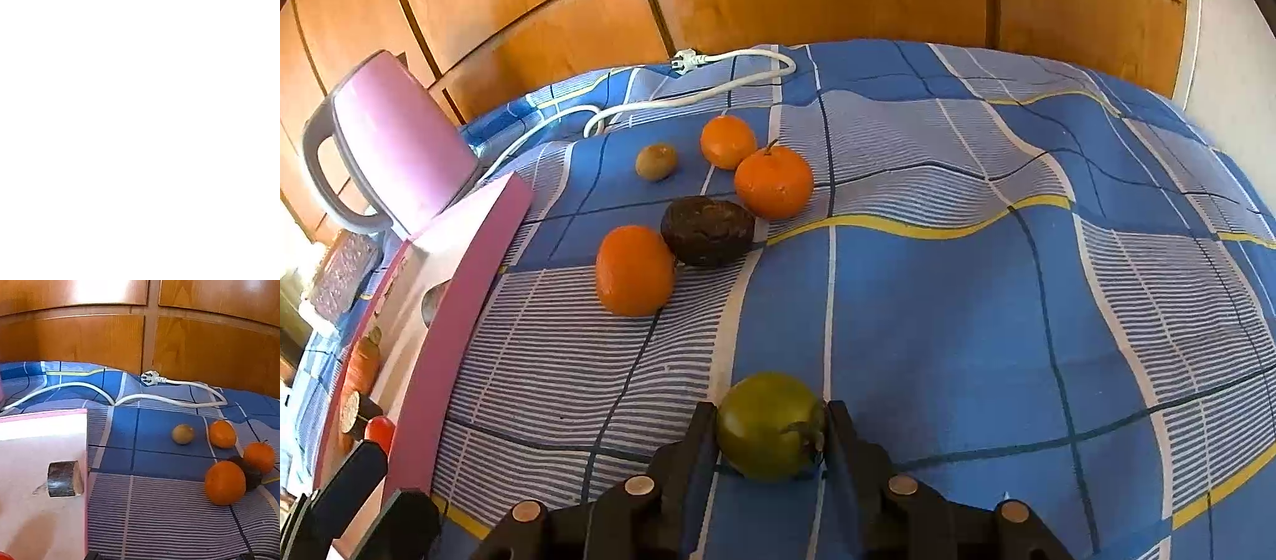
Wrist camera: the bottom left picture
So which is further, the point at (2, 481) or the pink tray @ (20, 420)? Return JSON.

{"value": "pink tray @ (20, 420)"}

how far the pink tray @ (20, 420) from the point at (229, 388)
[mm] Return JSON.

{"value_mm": 430}

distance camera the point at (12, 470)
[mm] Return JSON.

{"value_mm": 246}

